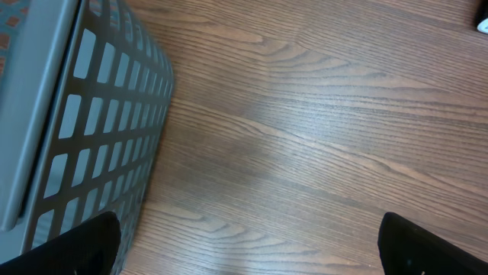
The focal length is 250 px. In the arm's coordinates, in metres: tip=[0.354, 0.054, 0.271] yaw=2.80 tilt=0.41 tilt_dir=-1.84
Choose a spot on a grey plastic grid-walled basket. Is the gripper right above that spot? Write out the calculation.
Grey plastic grid-walled basket: at (88, 124)
Spot straight below the gripper: (249, 152)
Offset right in the picture ≈ -0.104 m
Offset up in the picture ≈ 0.038 m
Picture right, in the arm's axes = (cos(yaw), sin(yaw)) = (cos(2.80), sin(2.80)) = (-0.942, 0.335)
Picture up, in the arm's axes = (-sin(yaw), cos(yaw)) = (-0.335, -0.942)
Move = offset right * picture right + offset up * picture up = -0.104 * (-0.942, 0.335) + 0.038 * (-0.335, -0.942) = (0.085, -0.071) m
Target = tip + move = (0.354, 0.054) + (0.085, -0.071) = (0.439, -0.017) m
Length of the move = sqrt(0.085^2 + (-0.071)^2) = 0.111 m
Lined up (within 0.02 m)? 0.111 >= 0.02, so no
